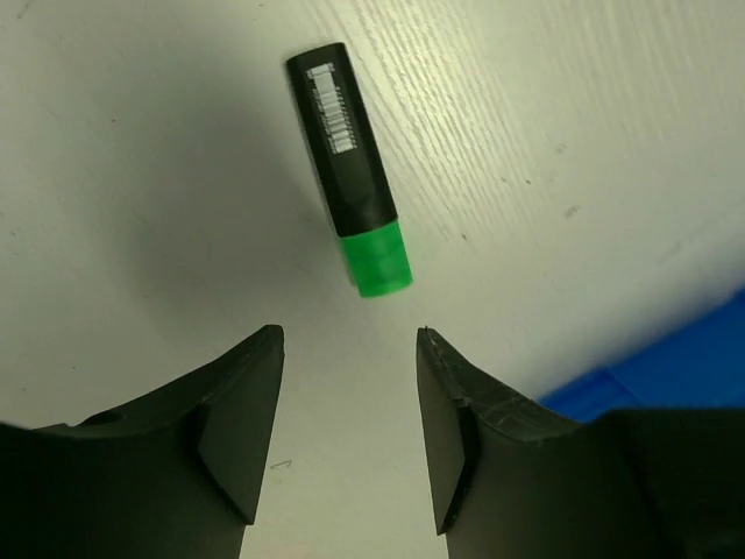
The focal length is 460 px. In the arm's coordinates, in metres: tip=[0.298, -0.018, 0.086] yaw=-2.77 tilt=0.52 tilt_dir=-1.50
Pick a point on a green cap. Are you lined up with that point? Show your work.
Green cap: pixel (376, 253)
Where the gripper would land: (327, 261)
Error right in the image ≈ 0.019 m
Error up in the image ≈ 0.009 m
Image right, in the arm's axes = (cos(yaw), sin(yaw)) = (cos(-2.77), sin(-2.77)) = (-0.932, -0.363)
Image up, in the arm's axes = (-sin(yaw), cos(yaw)) = (0.363, -0.932)
Move = error right × image right + error up × image up = 0.019 × (-0.932, -0.363) + 0.009 × (0.363, -0.932) = (-0.014, -0.015) m
New position = tip + move = (0.298, -0.018) + (-0.014, -0.015) = (0.284, -0.033) m
Distance to move = √((-0.014)² + (-0.015)²) = 0.021 m
Lined up (within 0.02 m)? 0.021 ≥ 0.02, so no
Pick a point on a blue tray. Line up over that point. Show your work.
Blue tray: pixel (694, 367)
Where the gripper would land: (327, 261)
Error right in the image ≈ 0.180 m
Error up in the image ≈ -0.054 m
Image right, in the arm's axes = (cos(yaw), sin(yaw)) = (cos(-2.77), sin(-2.77)) = (-0.932, -0.363)
Image up, in the arm's axes = (-sin(yaw), cos(yaw)) = (0.363, -0.932)
Move = error right × image right + error up × image up = 0.180 × (-0.932, -0.363) + (-0.054) × (0.363, -0.932) = (-0.187, -0.015) m
New position = tip + move = (0.298, -0.018) + (-0.187, -0.015) = (0.111, -0.033) m
Distance to move = √((-0.187)² + (-0.015)²) = 0.188 m
Already lined up (within 0.02 m)? 0.188 ≥ 0.02, so no
